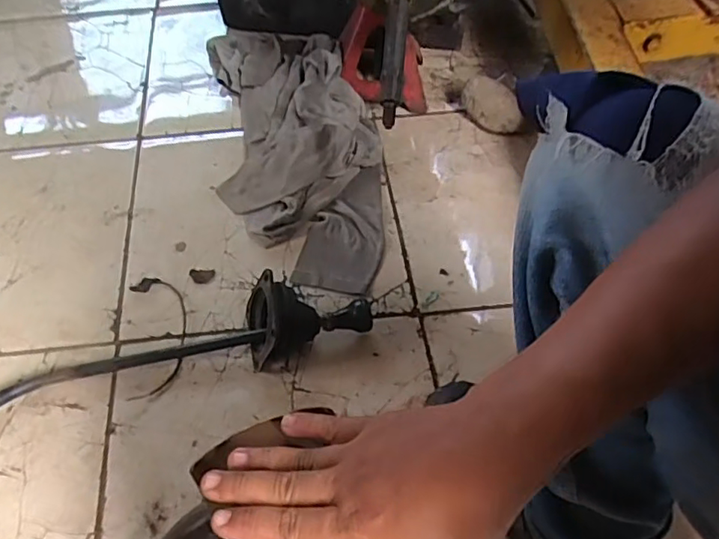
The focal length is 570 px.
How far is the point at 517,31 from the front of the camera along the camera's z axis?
1108 mm

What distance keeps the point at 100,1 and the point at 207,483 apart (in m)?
1.121

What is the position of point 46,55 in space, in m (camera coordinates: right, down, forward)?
(-0.560, -0.381, 1.009)

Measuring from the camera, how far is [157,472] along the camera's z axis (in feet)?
2.039

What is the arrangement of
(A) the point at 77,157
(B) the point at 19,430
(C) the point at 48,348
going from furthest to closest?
(A) the point at 77,157 > (C) the point at 48,348 > (B) the point at 19,430

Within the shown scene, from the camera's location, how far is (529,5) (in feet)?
3.726

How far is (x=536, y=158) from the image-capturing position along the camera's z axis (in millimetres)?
402

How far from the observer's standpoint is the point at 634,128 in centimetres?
34.8

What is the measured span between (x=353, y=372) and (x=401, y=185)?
32.6 cm

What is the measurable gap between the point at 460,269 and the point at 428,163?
210mm

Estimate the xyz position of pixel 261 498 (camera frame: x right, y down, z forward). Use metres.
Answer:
(-0.054, 0.125, 0.301)

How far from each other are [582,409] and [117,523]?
528 millimetres

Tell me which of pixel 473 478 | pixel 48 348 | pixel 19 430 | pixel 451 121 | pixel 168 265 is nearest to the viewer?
pixel 473 478

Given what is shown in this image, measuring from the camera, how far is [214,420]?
667 millimetres

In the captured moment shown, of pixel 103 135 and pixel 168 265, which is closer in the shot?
pixel 168 265

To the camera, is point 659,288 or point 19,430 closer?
point 659,288

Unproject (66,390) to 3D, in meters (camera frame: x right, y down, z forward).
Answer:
(-0.360, 0.149, 0.668)

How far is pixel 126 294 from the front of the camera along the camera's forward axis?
75.4 cm

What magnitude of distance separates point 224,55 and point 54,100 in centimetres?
29.9

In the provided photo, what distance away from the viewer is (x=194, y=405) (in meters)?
0.674

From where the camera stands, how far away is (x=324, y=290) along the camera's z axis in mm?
777

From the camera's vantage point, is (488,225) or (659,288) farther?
(488,225)

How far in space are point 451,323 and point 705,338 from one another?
19.30 inches
